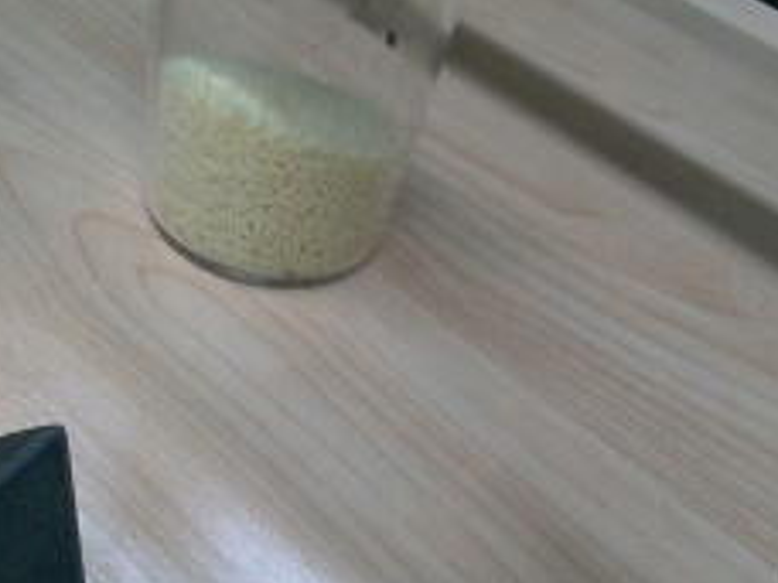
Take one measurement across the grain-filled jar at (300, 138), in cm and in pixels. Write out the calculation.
Real span ≈ 5.5 cm
Endpoints: (148, 138), (414, 138)
Apparent span = 414 - 148 = 266 px
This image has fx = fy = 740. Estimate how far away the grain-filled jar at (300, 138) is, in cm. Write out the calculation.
Depth = focal length * real span / apparent span = 740 * 5.5 / 266 = 15.3 cm
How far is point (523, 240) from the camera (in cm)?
20.2
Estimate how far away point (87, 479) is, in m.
0.12
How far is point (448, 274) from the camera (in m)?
0.18
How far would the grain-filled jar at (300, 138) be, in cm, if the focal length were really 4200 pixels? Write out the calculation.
Depth = focal length * real span / apparent span = 4200 * 5.5 / 266 = 86.8 cm
